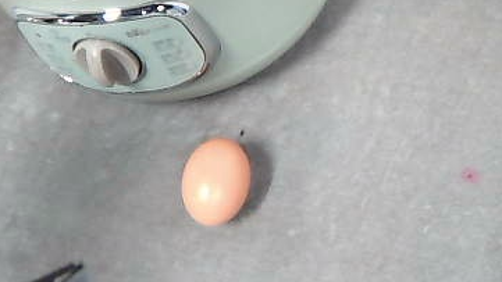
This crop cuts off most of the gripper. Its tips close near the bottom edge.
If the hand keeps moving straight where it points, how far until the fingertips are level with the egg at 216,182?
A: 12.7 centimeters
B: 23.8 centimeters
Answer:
B
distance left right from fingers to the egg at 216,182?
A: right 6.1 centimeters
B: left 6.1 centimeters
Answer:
B
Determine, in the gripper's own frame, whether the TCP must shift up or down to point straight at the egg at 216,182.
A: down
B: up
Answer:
A
